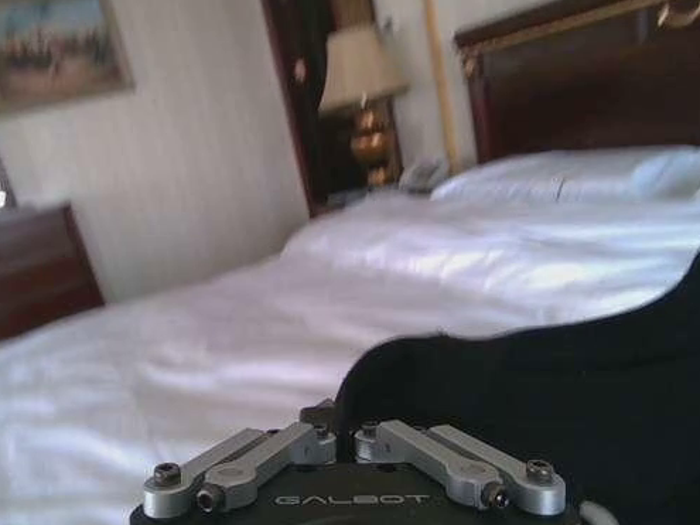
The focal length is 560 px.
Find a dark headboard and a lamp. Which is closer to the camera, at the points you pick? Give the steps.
Dark headboard: pixel (639, 60), depth ~ 170.2 cm
Lamp: pixel (364, 74), depth ~ 250.8 cm
Compare the depths: 170.2 < 250.8
Answer: dark headboard
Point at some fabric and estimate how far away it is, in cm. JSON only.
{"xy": [618, 174], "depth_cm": 153.9}
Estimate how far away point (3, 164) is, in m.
3.092
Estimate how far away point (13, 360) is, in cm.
133.4
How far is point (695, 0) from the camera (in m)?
1.524
